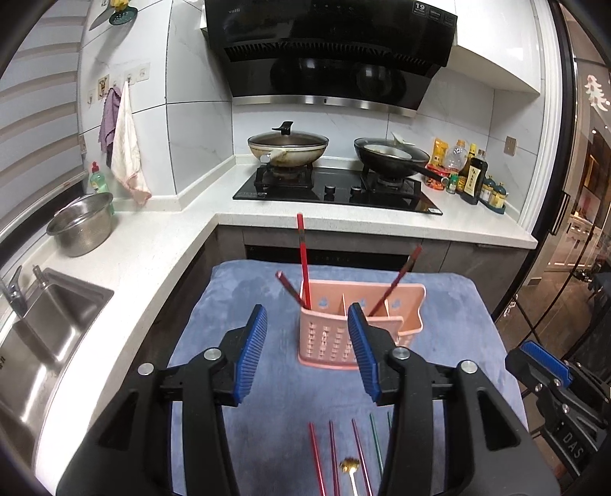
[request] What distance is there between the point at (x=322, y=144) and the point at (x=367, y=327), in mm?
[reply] 828 millimeters
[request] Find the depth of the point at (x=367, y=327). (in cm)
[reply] 9.5 centimeters
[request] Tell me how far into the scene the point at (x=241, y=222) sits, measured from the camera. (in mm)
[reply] 695 millimeters
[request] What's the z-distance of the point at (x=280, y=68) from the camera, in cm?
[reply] 77.2 centimeters
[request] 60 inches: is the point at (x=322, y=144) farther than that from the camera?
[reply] no
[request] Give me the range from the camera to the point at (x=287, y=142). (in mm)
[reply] 785 millimeters
